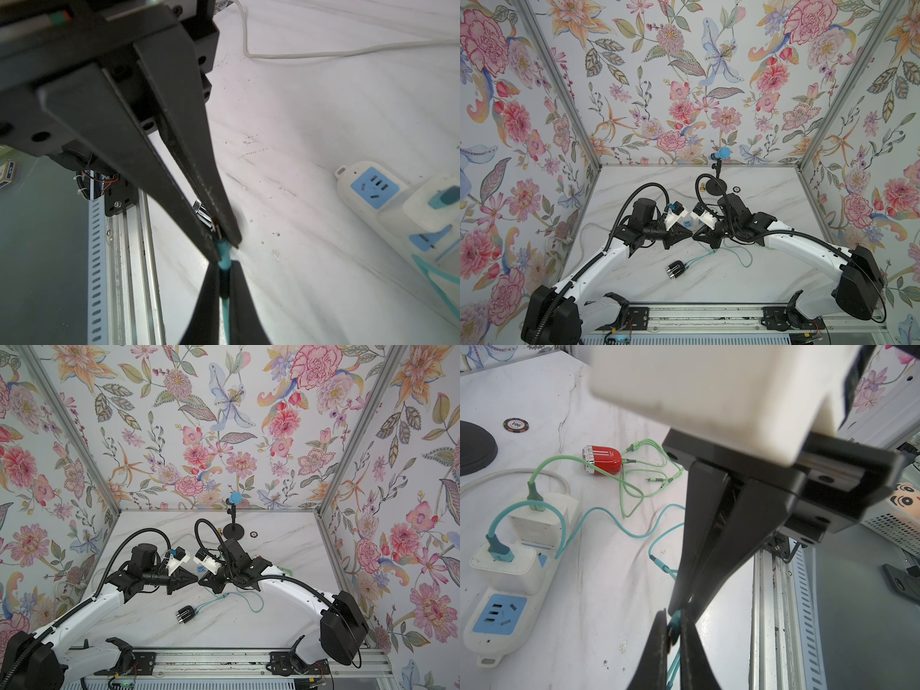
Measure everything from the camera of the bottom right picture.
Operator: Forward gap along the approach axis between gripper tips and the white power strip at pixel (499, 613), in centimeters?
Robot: approx. 7.2 cm
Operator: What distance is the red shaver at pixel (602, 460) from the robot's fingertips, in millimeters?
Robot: approx. 328 mm
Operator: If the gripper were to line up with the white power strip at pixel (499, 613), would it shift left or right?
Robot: left
